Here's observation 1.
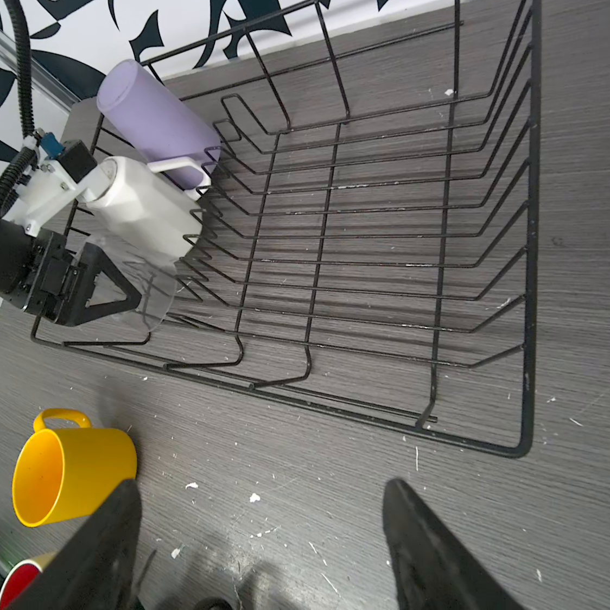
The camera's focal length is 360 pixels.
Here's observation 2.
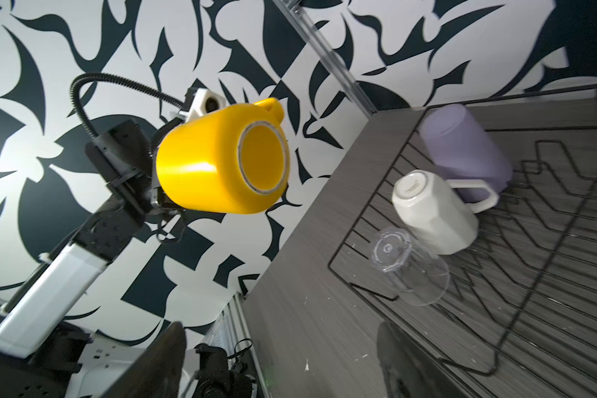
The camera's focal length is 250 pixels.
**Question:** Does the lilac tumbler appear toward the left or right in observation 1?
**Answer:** left

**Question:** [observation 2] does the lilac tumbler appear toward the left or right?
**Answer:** right

